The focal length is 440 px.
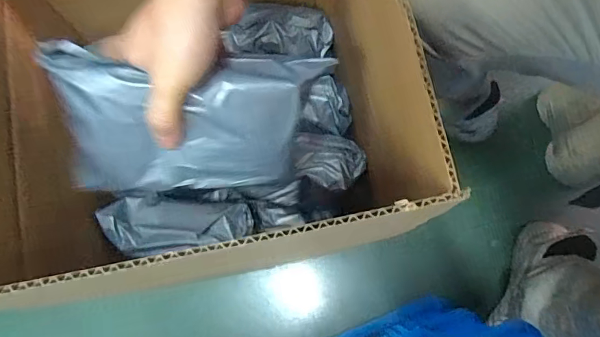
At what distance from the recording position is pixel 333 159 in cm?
53.7

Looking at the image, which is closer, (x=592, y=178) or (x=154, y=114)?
(x=154, y=114)

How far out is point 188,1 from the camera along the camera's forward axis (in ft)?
0.91

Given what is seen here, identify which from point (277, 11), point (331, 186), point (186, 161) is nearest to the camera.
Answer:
point (186, 161)

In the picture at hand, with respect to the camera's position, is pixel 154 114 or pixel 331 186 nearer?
pixel 154 114

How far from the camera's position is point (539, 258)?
65.0 cm

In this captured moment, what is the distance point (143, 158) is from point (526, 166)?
65.2 cm

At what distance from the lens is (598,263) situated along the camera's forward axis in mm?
578

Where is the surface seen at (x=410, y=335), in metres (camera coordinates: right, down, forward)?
(0.142, 0.215, 0.570)

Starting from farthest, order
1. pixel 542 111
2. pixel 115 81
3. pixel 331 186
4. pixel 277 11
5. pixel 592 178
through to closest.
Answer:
pixel 542 111 → pixel 592 178 → pixel 277 11 → pixel 331 186 → pixel 115 81

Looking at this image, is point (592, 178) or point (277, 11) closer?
point (277, 11)

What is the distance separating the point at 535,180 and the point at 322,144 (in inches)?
16.66

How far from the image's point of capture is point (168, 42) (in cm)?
28.9

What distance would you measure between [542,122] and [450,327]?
1.429 feet

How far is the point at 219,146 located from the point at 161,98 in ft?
0.21

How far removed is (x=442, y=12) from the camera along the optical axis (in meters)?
0.33

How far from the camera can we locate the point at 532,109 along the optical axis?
764 millimetres

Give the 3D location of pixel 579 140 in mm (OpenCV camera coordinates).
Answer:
(428, -44, 681)

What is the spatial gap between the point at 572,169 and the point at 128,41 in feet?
2.24

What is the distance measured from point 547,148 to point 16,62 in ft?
2.61

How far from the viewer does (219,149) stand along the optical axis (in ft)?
1.16

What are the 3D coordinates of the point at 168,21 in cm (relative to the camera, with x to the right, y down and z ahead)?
(-8.4, -9.3, 28.2)

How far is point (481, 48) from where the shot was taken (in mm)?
367
